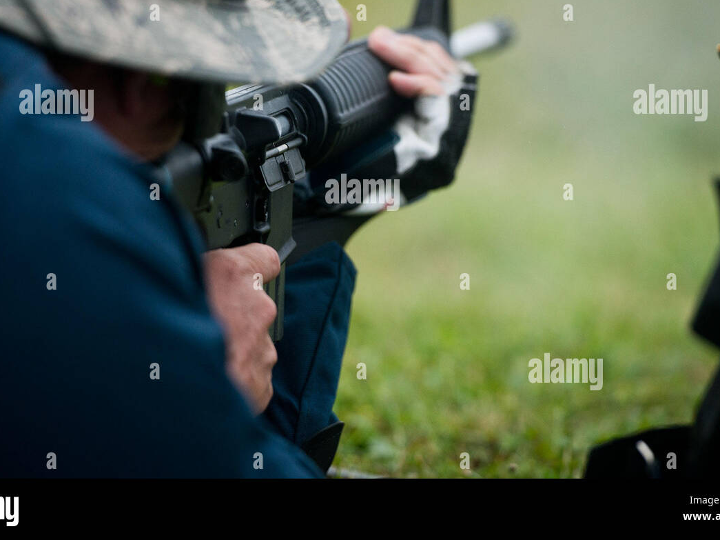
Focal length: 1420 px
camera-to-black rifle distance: 112 cm
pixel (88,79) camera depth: 80 cm
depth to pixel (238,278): 93 cm
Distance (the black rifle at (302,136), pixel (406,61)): 21 cm
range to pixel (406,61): 130 cm
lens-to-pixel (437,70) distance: 132 cm
